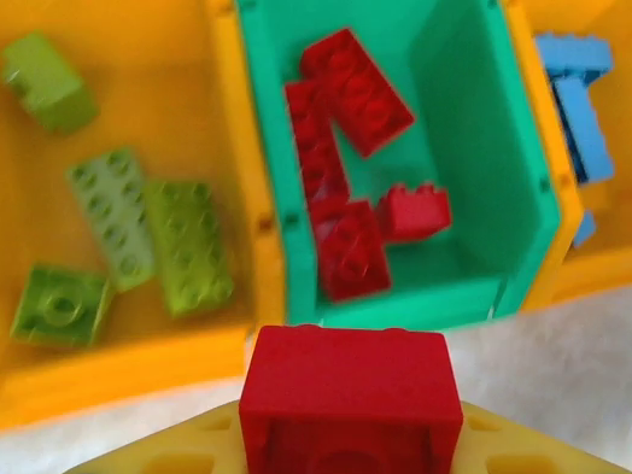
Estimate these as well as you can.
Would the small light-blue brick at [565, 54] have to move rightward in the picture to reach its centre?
no
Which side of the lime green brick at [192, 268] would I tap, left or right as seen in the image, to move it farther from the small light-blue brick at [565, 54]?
right
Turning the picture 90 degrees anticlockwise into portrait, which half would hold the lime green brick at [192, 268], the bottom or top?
bottom
